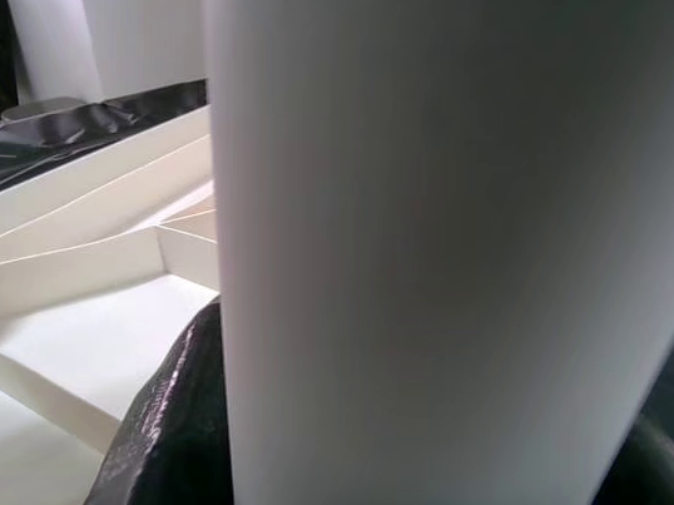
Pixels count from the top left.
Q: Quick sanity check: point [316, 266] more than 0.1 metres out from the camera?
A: No.
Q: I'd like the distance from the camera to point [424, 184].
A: 0.045 metres.
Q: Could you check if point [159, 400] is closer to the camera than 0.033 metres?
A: No.
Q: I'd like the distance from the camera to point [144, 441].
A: 0.057 metres.
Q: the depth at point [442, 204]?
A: 0.045 metres.
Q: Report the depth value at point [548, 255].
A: 0.047 metres.
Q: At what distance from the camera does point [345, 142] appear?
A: 0.045 metres.
